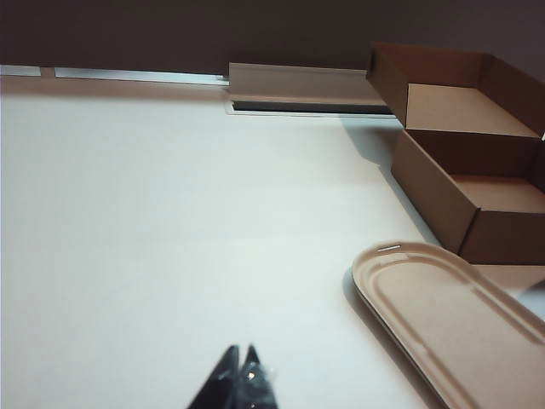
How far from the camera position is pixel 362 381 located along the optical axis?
0.265 metres

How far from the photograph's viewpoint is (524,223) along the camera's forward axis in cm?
36.0

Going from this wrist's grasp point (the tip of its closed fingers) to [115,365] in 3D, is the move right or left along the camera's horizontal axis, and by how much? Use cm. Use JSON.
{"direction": "left", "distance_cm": 10.0}

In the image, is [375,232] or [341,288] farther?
[375,232]

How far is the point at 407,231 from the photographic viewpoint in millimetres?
421

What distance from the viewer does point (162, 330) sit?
28.5 centimetres

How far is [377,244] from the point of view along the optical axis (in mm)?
371

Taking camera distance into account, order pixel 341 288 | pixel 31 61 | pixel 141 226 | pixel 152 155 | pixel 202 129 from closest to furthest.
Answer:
pixel 341 288 < pixel 141 226 < pixel 152 155 < pixel 202 129 < pixel 31 61

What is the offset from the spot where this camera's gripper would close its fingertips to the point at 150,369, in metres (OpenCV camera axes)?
(-0.077, 0.071, 0.164)

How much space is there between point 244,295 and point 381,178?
281 mm

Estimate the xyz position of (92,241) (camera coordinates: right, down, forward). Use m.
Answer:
(-0.173, 0.033, 0.359)

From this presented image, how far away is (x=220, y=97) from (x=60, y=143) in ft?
1.011

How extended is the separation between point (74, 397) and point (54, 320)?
0.068 m

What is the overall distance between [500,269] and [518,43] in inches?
25.89

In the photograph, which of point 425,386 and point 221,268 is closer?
point 425,386

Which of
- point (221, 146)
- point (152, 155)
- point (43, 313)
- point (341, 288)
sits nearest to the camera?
point (43, 313)

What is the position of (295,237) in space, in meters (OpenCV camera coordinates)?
(0.016, 0.032, 0.392)

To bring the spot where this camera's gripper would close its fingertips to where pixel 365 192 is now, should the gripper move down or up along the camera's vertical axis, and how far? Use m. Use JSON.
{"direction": "up", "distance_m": 0.055}

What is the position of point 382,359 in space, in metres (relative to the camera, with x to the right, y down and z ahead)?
(0.075, 0.111, 0.282)

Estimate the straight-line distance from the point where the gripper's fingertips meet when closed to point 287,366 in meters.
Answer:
0.190

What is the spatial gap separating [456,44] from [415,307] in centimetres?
68.4

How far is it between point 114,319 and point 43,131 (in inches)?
14.65

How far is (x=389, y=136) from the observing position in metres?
0.650

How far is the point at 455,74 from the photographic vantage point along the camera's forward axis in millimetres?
656

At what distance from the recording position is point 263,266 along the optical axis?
0.352m

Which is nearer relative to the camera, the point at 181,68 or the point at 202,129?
the point at 202,129

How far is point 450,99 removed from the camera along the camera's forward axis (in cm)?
61.1
